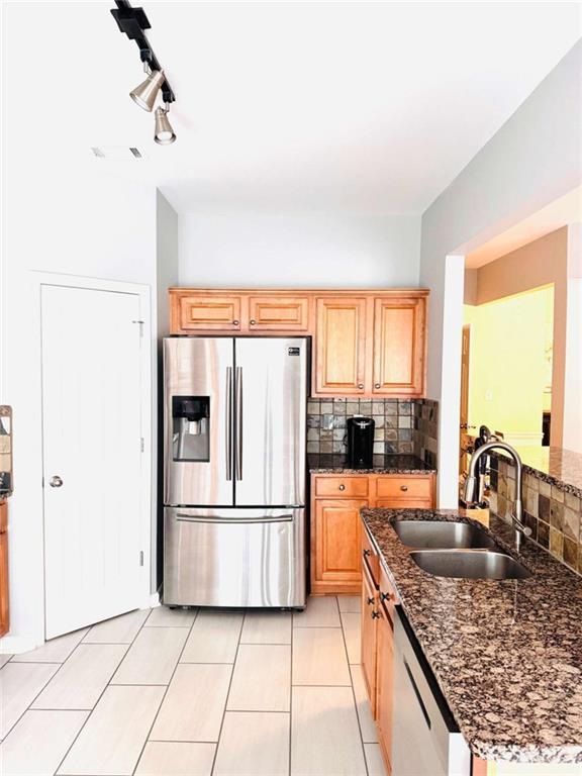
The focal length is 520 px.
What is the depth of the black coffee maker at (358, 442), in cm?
384.4
